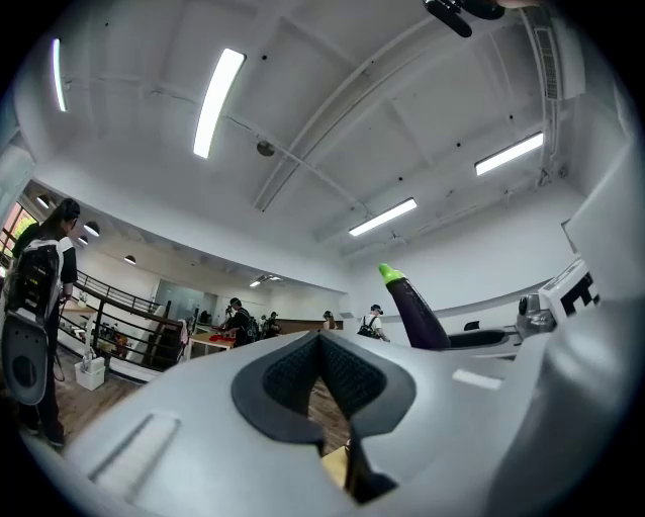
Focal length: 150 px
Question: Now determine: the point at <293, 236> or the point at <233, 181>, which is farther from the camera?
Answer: The point at <293, 236>.

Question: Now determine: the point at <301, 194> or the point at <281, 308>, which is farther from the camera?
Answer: The point at <281, 308>.

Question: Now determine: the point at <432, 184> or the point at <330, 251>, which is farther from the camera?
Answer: The point at <330, 251>.

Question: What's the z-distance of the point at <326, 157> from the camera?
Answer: 2.19m.

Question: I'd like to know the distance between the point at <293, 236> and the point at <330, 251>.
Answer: 1.19m.

